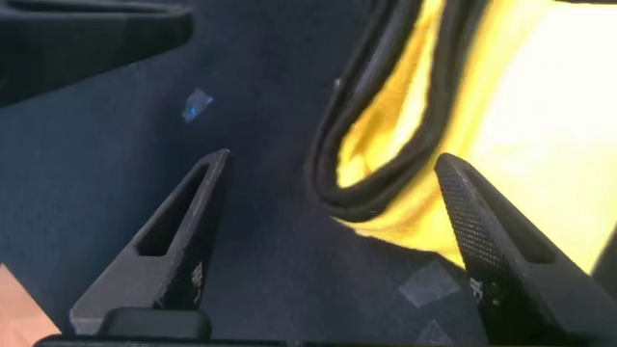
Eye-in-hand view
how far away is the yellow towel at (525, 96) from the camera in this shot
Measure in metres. 0.163 metres
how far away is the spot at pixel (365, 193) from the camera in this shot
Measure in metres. 0.171 metres
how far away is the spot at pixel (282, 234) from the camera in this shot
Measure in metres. 0.208 metres
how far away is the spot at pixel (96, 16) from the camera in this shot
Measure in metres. 0.094 metres
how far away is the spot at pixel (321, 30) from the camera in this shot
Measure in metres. 0.210 metres
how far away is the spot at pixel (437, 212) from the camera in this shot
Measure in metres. 0.168 metres
